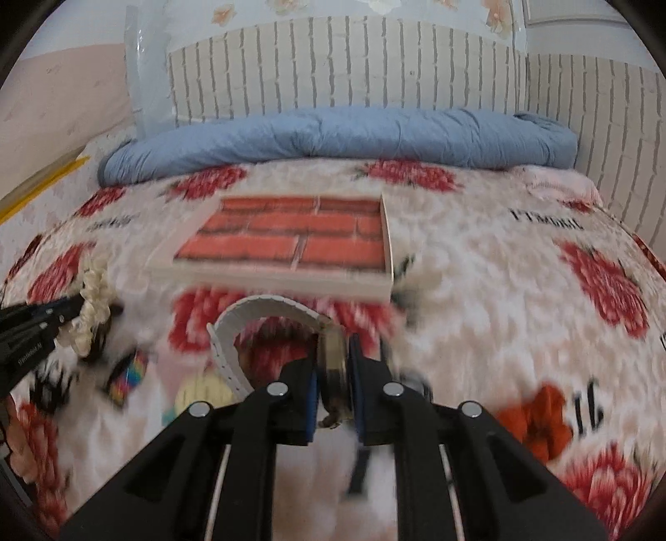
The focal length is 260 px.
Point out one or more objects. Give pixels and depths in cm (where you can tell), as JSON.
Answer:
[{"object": "tray", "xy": [271, 281], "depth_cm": 28.2}, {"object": "white-strapped watch", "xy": [266, 310], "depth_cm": 13.0}, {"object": "rainbow clip", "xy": [126, 376], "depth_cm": 17.8}, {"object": "orange scrunchie", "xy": [537, 420]}]

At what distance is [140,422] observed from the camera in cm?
15.8

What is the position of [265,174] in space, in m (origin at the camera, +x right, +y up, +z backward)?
(-0.186, 0.269, -0.647)

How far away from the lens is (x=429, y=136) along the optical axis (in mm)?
681

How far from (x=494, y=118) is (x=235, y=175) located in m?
0.899

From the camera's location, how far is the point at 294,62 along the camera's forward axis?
85.5 centimetres

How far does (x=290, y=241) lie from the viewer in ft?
1.249

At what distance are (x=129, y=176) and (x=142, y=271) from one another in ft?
2.593

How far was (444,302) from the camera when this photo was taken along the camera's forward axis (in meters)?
0.278

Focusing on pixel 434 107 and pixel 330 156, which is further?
pixel 434 107

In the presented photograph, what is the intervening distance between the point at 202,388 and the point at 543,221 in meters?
0.686

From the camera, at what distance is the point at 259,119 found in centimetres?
75.7

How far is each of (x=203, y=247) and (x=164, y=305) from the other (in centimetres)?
12.8

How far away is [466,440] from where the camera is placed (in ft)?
0.168

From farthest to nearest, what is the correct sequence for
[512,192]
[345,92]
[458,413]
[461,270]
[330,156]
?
1. [345,92]
2. [330,156]
3. [512,192]
4. [461,270]
5. [458,413]

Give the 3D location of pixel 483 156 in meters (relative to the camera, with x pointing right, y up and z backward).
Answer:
(0.488, 0.382, -0.671)

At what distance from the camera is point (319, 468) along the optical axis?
149mm

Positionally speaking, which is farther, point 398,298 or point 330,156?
point 330,156
